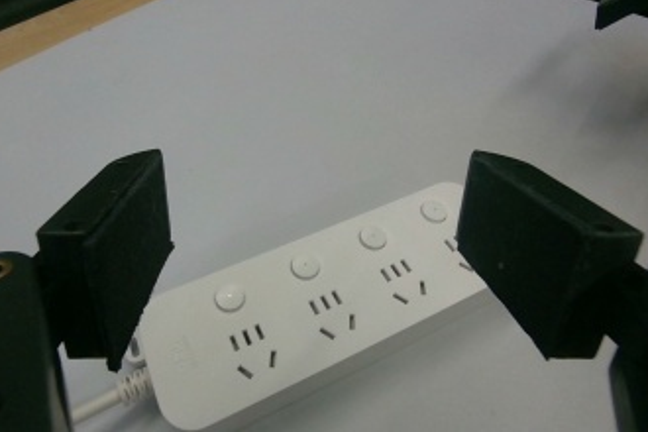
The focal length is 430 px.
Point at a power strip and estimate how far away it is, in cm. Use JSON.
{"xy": [254, 334], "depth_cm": 20.3}
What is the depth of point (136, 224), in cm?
8.9
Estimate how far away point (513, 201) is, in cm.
8.9
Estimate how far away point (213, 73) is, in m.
0.38
